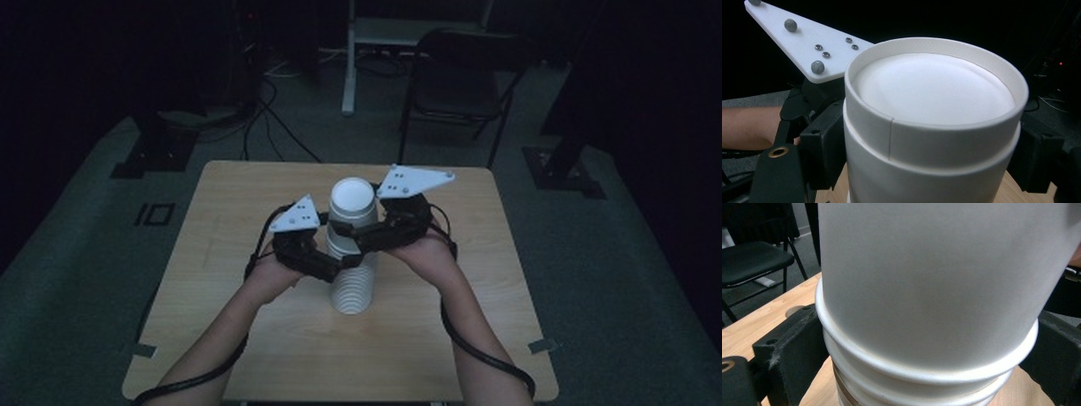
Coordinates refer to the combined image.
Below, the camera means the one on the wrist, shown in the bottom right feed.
**Question:** Let me know whether the top cup at (934, 281) is farther from the camera than 0.63in. Answer yes or no.
**Answer:** yes

**Question:** I want to know how far the spot at pixel (981, 210) is from the camera. Report lengths in inches. Digits only.
**Answer:** 1.2

**Question:** What's the camera's distance to the spot at pixel (1006, 397) in inches? Digits only.
**Answer:** 12.1

**Question:** Report the depth value at the spot at pixel (959, 228). Report lengths in inches. Digits only.
**Answer:** 1.2

**Question:** which of the spot at pixel (1035, 358) and the spot at pixel (752, 292) does the camera see from farther away
**Answer:** spot at pixel (752, 292)

**Question:** So which is further, the spot at pixel (968, 387) or the spot at pixel (756, 231)?
**Answer:** spot at pixel (756, 231)

**Question:** How far does the spot at pixel (959, 228) sit from the top cup at (934, 281) in inches? Digits only.
**Answer:** 0.4

**Question:** How long would a straight line from the spot at pixel (752, 292) to the spot at pixel (1006, 397) be in inches? Digits only.
**Answer:** 68.0

